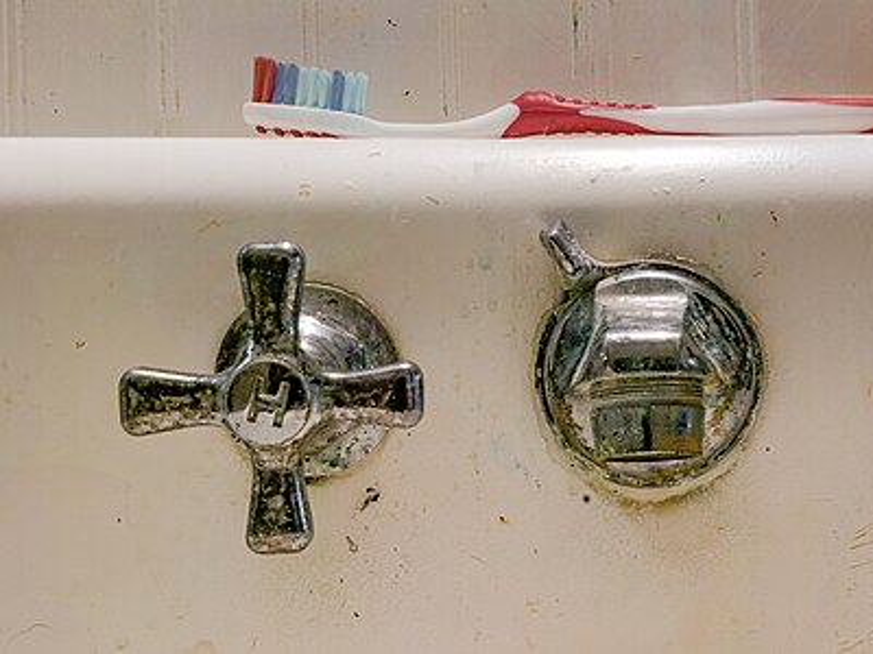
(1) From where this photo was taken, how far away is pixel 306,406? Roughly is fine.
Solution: 18 inches.
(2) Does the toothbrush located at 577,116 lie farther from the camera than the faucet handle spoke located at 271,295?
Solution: Yes.
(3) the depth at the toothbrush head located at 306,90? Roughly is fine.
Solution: 23 inches.
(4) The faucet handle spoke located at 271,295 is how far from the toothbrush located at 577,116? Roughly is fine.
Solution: 5 inches.
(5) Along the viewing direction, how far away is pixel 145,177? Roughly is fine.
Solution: 20 inches.
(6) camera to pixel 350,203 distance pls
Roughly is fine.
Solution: 20 inches.
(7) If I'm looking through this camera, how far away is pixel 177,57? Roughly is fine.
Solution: 25 inches.
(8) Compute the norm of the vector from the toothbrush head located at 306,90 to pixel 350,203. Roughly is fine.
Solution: 3 inches.
